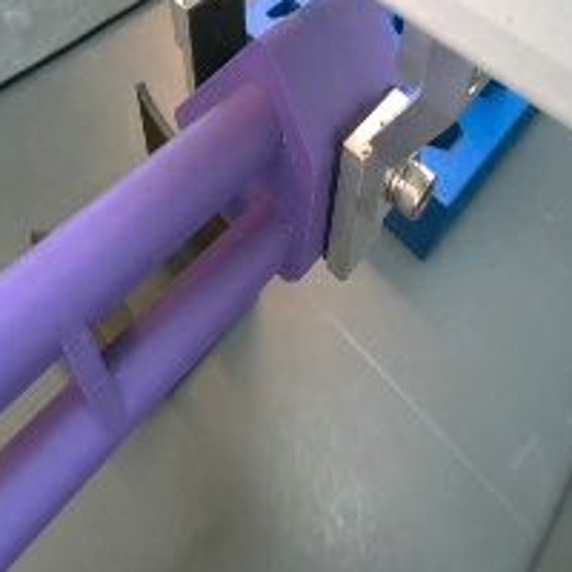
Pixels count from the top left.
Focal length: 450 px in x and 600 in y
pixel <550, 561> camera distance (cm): 25.9
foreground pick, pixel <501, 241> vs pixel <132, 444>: pixel <132, 444>
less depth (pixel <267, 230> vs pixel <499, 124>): pixel <267, 230>
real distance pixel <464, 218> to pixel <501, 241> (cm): 3.1
